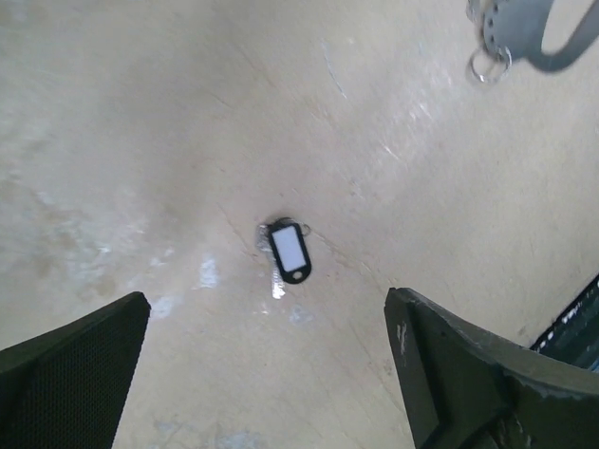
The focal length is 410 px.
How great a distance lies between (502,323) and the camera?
32.3 cm

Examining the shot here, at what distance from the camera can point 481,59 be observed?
0.864 feet

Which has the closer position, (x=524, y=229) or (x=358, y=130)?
(x=358, y=130)

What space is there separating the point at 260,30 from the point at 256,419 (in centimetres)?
26.1

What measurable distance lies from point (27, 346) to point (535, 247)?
1.078ft

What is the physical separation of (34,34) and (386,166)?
0.212 metres

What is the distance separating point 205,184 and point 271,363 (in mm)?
134

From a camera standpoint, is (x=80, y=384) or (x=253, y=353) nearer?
(x=80, y=384)

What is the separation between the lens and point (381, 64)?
0.250 m

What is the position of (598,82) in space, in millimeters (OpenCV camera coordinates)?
(209, -100, 286)

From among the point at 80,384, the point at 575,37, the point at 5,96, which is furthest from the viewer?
the point at 575,37

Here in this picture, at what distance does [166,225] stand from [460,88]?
0.677 feet

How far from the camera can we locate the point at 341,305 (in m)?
0.287

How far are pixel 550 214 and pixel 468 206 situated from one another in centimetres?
7.1

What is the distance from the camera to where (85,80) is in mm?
218

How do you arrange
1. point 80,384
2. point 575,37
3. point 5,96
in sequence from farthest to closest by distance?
1. point 575,37
2. point 5,96
3. point 80,384

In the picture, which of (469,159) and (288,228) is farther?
(469,159)

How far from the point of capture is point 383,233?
28.0cm

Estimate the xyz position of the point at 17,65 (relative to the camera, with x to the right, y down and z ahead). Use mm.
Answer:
(-148, -83, 210)

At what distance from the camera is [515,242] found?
1.004ft

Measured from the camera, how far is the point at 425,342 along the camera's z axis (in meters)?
0.109

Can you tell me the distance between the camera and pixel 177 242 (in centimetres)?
25.1

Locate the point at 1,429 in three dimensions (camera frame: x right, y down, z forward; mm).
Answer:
(-50, 34, 66)
